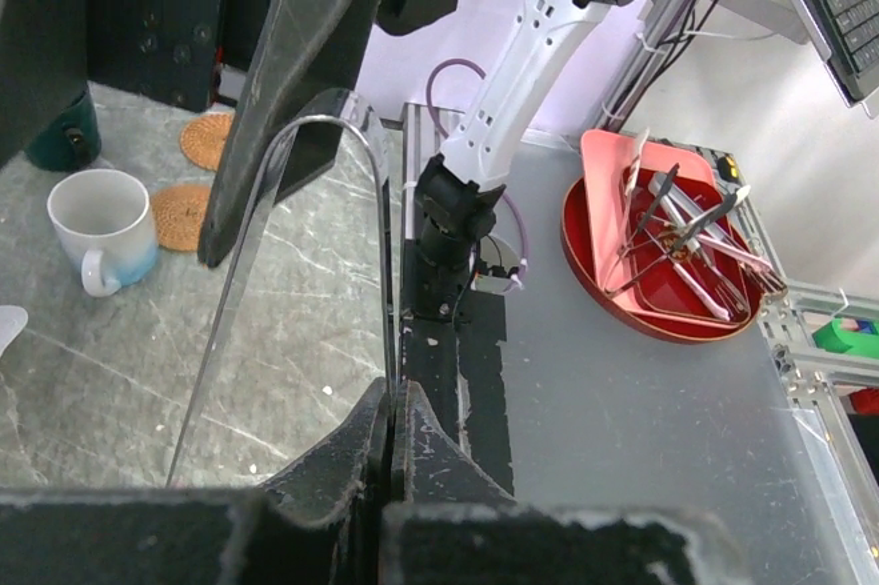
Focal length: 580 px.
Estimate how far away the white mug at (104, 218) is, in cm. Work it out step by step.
Physical size ≈ 11.6 cm
Endpoints: (84, 170), (131, 282)
Size in the image = √((131 - 84)² + (282 - 170)²) = 121 px
Distance = focal length × physical size / size in the image = 580 × 11.6 / 121 = 55.6 cm
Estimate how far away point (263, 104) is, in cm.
14.4
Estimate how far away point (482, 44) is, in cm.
79.6
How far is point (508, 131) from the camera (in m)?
0.526
